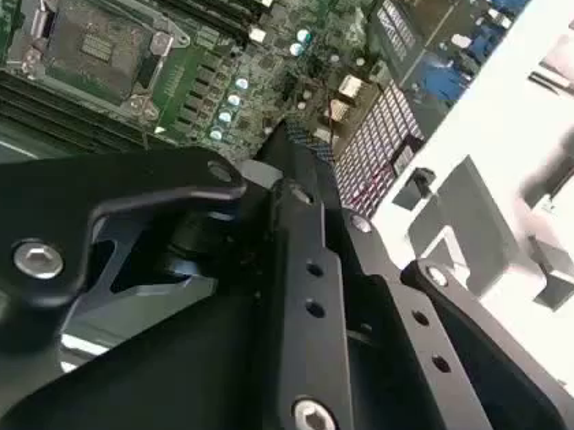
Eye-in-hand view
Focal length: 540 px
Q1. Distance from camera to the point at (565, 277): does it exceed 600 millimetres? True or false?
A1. False.

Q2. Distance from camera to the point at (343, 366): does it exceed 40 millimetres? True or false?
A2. True.

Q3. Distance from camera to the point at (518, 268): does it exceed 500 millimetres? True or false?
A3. False.

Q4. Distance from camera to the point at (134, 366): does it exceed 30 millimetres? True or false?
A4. True.

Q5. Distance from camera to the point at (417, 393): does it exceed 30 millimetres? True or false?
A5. True.

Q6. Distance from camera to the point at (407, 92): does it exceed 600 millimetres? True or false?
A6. False.

